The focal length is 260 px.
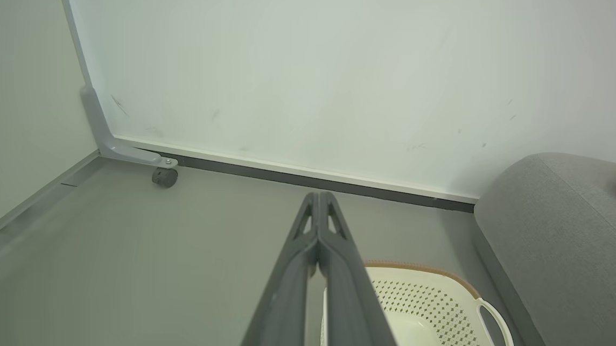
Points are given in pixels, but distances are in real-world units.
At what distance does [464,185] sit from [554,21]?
1.516 ft

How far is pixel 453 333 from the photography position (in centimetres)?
47.4

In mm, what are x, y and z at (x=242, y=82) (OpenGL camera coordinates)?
(-164, 230, -676)

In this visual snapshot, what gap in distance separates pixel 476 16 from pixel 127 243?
0.93m

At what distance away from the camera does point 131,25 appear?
615mm

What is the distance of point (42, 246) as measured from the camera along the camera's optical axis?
54.4 centimetres

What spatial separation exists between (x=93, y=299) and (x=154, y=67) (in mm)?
544

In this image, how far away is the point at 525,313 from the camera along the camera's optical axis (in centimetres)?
48.0

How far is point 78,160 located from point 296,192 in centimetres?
57.5

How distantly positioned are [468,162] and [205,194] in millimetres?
778

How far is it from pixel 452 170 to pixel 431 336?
18.81 inches

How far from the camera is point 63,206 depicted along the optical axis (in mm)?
634

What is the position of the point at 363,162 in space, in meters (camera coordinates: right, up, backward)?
(0.170, 0.030, -0.782)

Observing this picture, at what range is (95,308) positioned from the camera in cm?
46.6

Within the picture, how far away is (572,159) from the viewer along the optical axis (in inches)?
21.27

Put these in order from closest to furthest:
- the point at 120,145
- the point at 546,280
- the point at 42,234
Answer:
1. the point at 546,280
2. the point at 42,234
3. the point at 120,145

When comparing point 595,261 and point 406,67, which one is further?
point 406,67

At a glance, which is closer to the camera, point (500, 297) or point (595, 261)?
point (595, 261)

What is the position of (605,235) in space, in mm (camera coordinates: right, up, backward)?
(510, -105, -392)

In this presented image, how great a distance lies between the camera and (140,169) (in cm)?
77.9

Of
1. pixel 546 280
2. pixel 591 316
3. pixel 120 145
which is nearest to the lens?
pixel 591 316

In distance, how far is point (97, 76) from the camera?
26.90 inches

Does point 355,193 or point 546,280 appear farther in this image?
point 355,193
